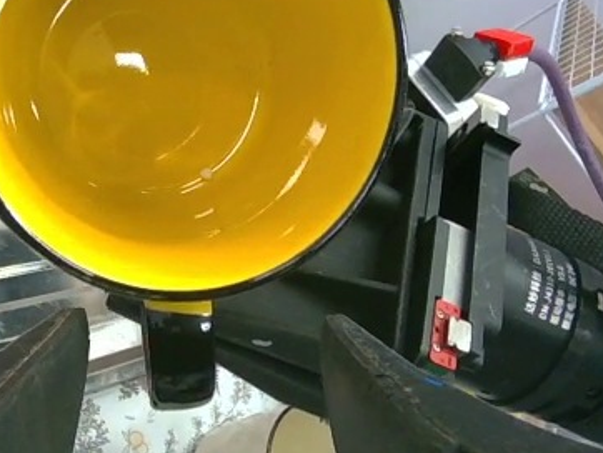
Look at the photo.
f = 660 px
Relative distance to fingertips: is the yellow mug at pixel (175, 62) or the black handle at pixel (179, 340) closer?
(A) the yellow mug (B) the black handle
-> (B)
